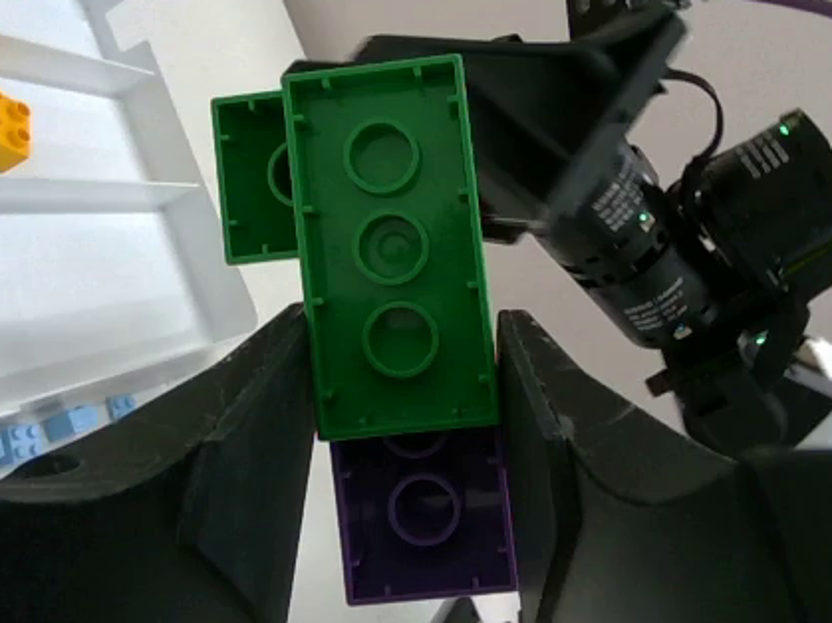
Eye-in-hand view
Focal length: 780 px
What displacement of the purple lego at 421,498, in camera-frame left/right, up/down and forward/back, would make it coincide with the small green plastic brick at 378,131? Left by 7 millimetres, up by 67 millimetres, back by 6 millimetres
Would the small green plastic brick at 378,131 turn out too wide for fingers spreading to 43 millimetres? (yes/no) No
